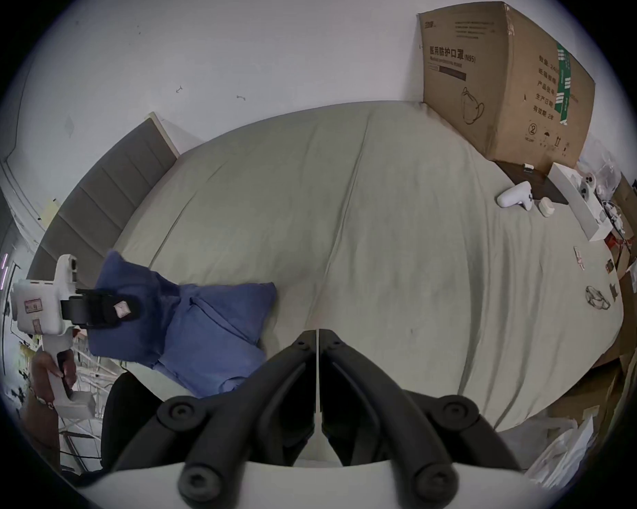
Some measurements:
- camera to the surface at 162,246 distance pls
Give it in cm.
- 43.7cm
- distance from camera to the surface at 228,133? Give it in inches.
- 35.2in
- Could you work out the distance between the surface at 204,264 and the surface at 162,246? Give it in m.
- 0.226m
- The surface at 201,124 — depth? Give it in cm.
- 86.0cm
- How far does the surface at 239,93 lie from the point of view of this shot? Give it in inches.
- 28.9in
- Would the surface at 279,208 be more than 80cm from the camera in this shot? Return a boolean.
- False
